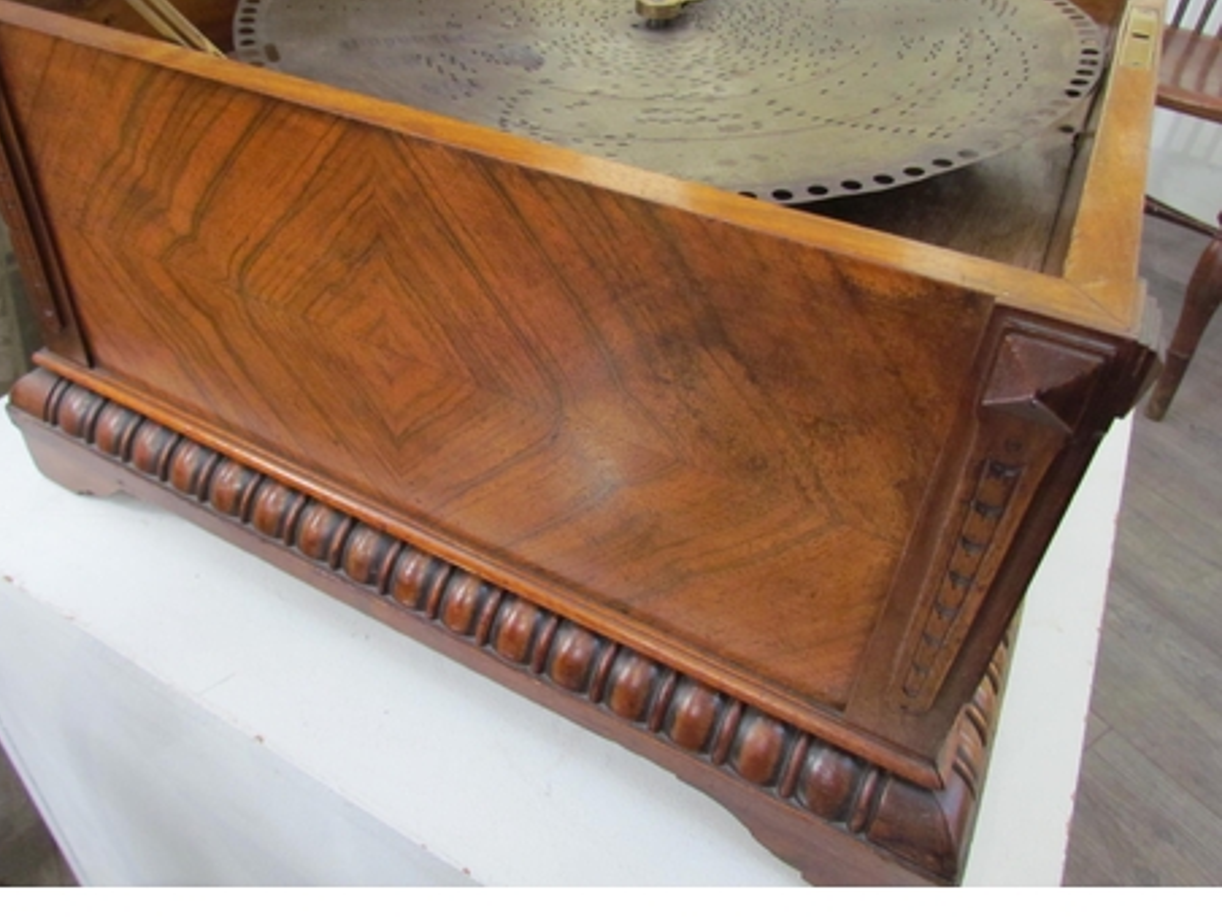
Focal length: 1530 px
Input: For this image, determine the depth of the perforated metal disc seen at (x=682, y=82). Measure in cm.
Output: 69.2
